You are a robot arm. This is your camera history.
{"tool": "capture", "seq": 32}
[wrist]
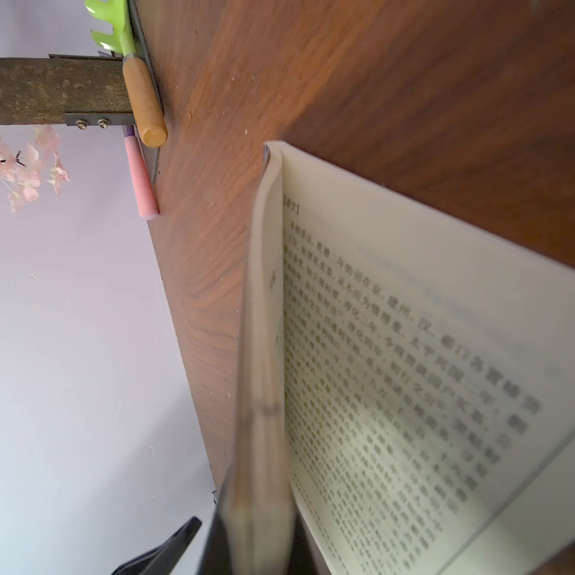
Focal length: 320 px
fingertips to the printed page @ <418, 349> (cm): right by 5 / up by 3 / forward by 2
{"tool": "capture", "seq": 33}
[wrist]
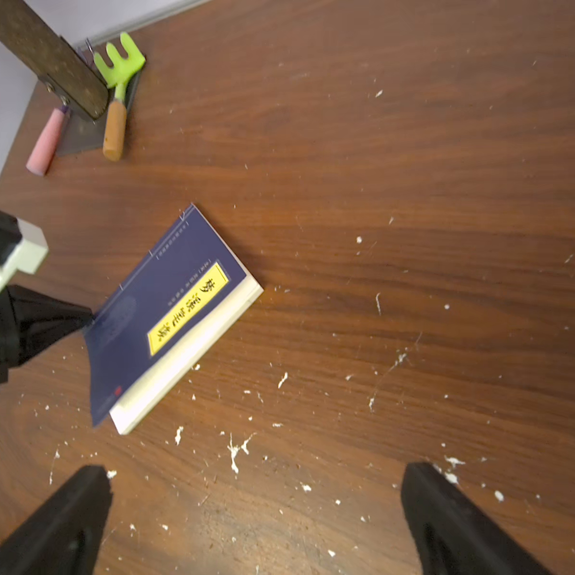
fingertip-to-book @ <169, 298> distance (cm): 25
